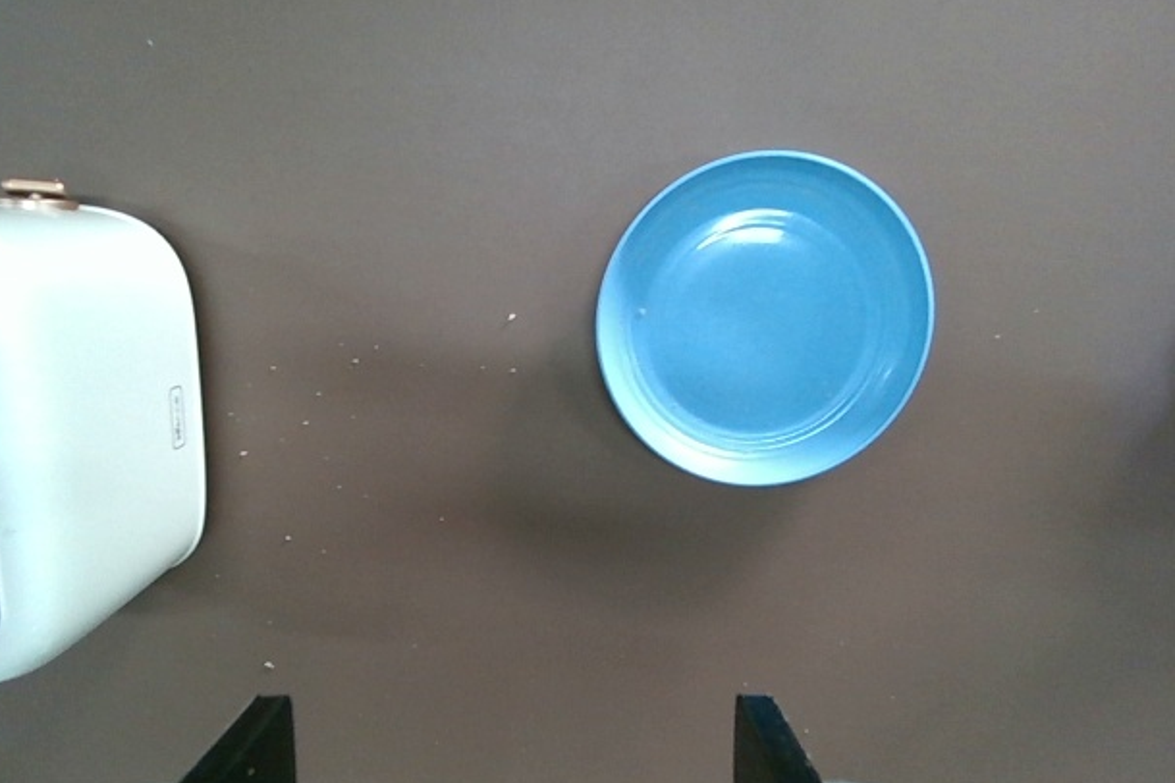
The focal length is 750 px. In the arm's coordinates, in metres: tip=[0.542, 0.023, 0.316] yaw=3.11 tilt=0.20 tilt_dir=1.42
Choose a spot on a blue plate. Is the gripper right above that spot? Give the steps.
Blue plate: at (765, 313)
Going straight down, the gripper lands at: (559, 380)
Error right in the image: about 0.127 m
Error up in the image: about 0.041 m
Image right, in the arm's axes = (cos(yaw), sin(yaw)) = (cos(3.11), sin(3.11)) = (-1.000, 0.032)
Image up, in the arm's axes = (-sin(yaw), cos(yaw)) = (-0.032, -1.000)
Move = error right * image right + error up * image up = 0.127 * (-1.000, 0.032) + 0.041 * (-0.032, -1.000) = (-0.128, -0.037) m
New position = tip + move = (0.542, 0.023) + (-0.128, -0.037) = (0.414, -0.014) m
Length of the move = sqrt((-0.128)^2 + (-0.037)^2) = 0.133 m
Lined up (within 0.02 m)? 0.133 >= 0.02, so no
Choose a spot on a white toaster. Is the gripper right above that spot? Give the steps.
White toaster: at (70, 396)
Going straight down, the gripper lands at: (559, 380)
Error right in the image: about -0.222 m
Error up in the image: about 0.027 m (measured parallel to the ground, though from here the point appears below the landing spot)
Image right, in the arm's axes = (cos(yaw), sin(yaw)) = (cos(3.11), sin(3.11)) = (-1.000, 0.032)
Image up, in the arm's axes = (-sin(yaw), cos(yaw)) = (-0.032, -1.000)
Move = error right * image right + error up * image up = -0.222 * (-1.000, 0.032) + 0.027 * (-0.032, -1.000) = (0.221, -0.034) m
New position = tip + move = (0.542, 0.023) + (0.221, -0.034) = (0.763, -0.011) m
Length of the move = sqrt(0.221^2 + (-0.034)^2) = 0.224 m
Lined up (within 0.02 m)? 0.224 >= 0.02, so no
